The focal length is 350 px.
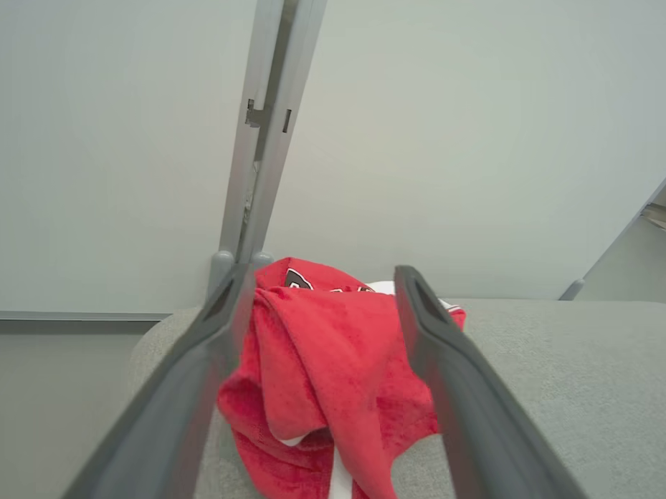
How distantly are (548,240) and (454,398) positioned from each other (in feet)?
3.061

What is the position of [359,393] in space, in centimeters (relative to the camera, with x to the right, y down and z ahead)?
(1.5, 7.8, 18.6)

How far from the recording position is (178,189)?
545 mm

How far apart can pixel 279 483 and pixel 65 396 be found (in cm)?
56.5

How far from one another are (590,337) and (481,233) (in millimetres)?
340

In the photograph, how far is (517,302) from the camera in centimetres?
53.2

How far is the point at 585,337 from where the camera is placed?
47.7 centimetres

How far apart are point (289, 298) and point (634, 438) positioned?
373 mm

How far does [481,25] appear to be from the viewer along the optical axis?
528 millimetres

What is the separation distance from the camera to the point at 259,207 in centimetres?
60.5

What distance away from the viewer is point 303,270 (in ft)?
1.223

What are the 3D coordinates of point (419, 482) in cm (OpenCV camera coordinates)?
(6.2, 16.6, 24.0)

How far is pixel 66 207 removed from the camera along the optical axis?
50.6 centimetres

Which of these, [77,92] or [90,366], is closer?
[77,92]

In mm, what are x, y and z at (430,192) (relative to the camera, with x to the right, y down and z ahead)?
(184, -108, 682)

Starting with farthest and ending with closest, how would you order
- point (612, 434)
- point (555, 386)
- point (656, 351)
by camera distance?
point (656, 351) > point (555, 386) > point (612, 434)

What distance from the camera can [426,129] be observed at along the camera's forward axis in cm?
60.5

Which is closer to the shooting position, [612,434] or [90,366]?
[612,434]

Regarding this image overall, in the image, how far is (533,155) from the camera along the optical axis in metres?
0.698

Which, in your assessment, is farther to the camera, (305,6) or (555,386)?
(305,6)

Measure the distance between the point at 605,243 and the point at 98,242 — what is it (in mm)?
1157

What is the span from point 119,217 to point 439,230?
1.955ft

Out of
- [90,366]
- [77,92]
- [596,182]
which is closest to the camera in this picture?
[77,92]
